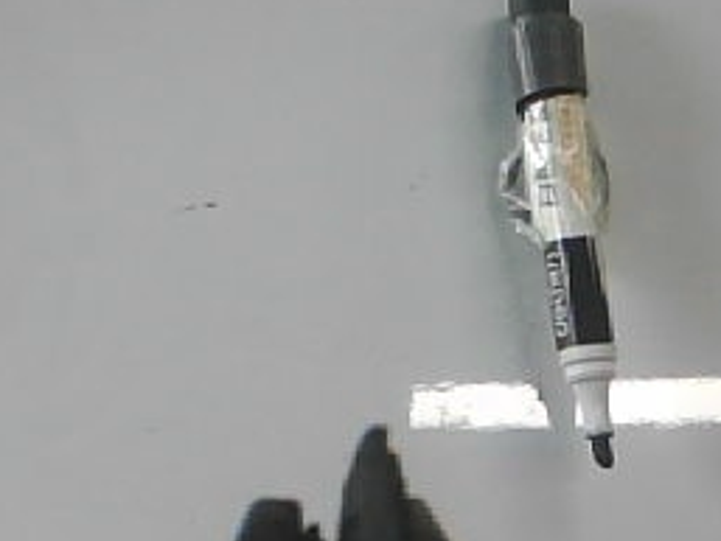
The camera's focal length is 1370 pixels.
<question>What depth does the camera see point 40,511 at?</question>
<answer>36.2 centimeters.</answer>
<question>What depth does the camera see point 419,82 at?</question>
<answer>38.6 centimeters.</answer>
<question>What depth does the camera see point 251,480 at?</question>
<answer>36.5 centimeters.</answer>
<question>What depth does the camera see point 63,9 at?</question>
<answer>38.7 centimeters.</answer>
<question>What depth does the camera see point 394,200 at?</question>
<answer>38.0 centimeters.</answer>
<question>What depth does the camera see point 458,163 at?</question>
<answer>38.2 centimeters.</answer>
